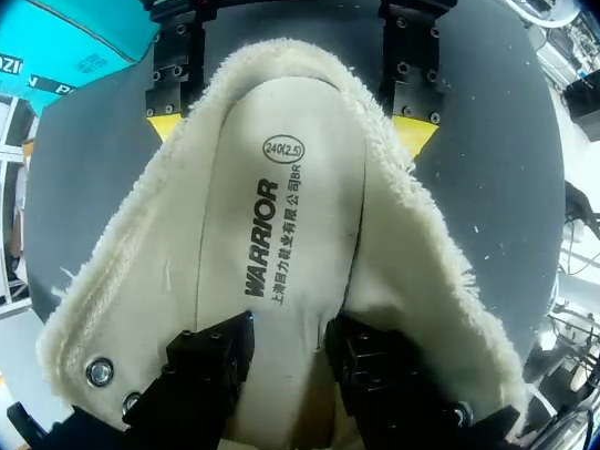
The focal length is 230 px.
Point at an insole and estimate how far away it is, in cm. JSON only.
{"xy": [285, 198], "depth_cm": 9.7}
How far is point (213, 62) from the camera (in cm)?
11.6
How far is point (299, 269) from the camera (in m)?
0.10
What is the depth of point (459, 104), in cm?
9.5
